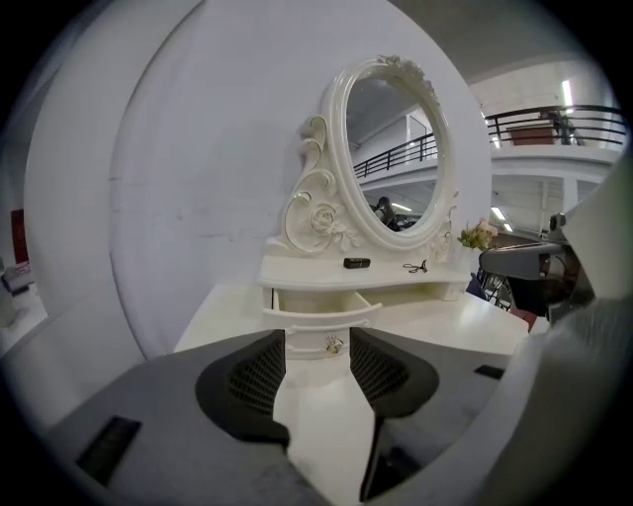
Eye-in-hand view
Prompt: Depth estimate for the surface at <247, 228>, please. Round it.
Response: Estimated at 33 centimetres.

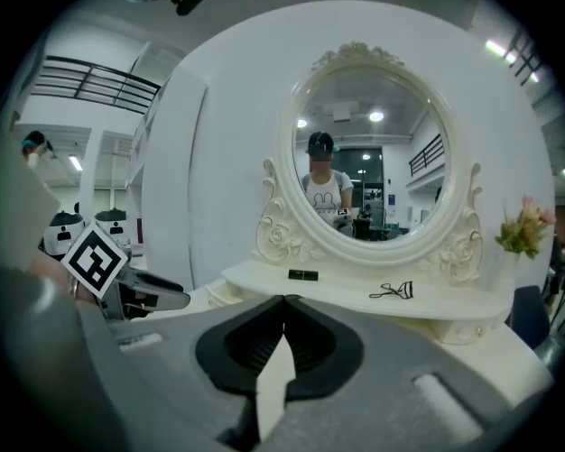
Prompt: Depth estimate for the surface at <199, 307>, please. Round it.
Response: Estimated at 31 centimetres.

